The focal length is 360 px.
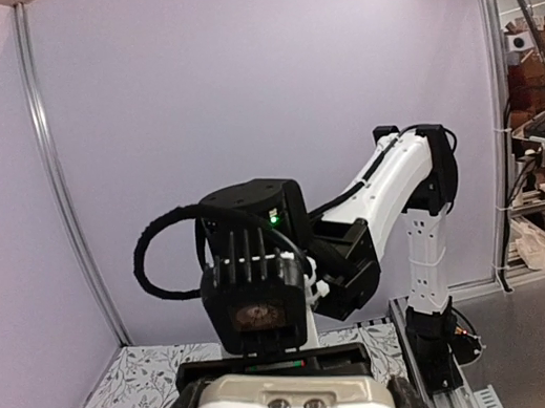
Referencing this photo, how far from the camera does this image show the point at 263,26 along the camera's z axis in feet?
2.140

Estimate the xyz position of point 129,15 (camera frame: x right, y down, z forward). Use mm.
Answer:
(-312, -407, 662)

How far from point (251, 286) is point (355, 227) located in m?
0.201

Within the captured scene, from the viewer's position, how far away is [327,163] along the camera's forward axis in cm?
72.6

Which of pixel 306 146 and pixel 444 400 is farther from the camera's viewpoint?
pixel 306 146

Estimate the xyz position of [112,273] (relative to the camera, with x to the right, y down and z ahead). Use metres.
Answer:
(-0.418, 0.177, 0.863)

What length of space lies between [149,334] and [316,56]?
815 mm

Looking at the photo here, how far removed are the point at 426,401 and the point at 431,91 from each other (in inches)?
23.34

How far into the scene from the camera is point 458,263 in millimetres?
770

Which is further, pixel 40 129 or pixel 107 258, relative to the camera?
pixel 107 258

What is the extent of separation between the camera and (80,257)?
0.830 meters

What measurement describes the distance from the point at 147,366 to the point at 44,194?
481 mm

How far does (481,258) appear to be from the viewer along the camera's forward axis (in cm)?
76.0

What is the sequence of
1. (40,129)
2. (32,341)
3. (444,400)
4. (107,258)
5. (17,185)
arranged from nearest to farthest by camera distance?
(444,400) < (32,341) < (17,185) < (40,129) < (107,258)

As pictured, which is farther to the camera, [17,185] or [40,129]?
[40,129]

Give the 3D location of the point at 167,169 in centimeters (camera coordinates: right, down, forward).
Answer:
(-23.0, -7.6, 76.2)

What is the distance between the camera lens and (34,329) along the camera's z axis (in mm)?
613

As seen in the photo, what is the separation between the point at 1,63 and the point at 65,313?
599 millimetres

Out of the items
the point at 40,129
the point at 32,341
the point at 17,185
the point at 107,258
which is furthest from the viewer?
the point at 107,258

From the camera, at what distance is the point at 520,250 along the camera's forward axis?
2.614 feet

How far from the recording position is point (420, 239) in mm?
484

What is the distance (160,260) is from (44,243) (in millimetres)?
285

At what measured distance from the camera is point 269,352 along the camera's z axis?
17.6 centimetres
